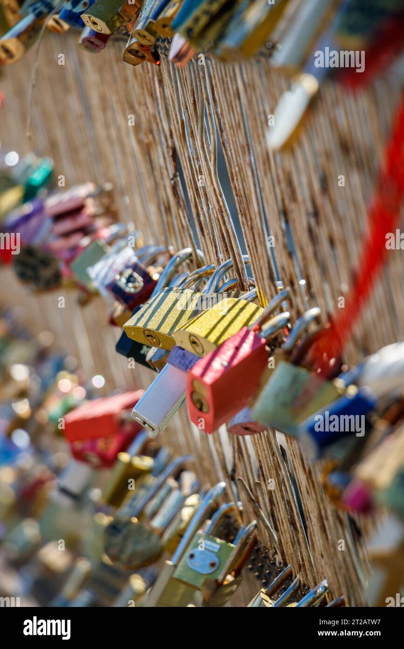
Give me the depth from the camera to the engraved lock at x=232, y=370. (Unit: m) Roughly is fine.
About 0.50 metres
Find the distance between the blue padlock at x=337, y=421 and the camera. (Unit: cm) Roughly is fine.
About 44 centimetres
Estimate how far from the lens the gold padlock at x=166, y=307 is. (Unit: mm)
About 562 millimetres
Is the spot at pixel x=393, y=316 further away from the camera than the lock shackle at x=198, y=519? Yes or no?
No
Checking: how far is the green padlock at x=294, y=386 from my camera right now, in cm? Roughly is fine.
About 47 centimetres
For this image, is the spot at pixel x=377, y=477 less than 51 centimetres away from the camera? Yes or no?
Yes
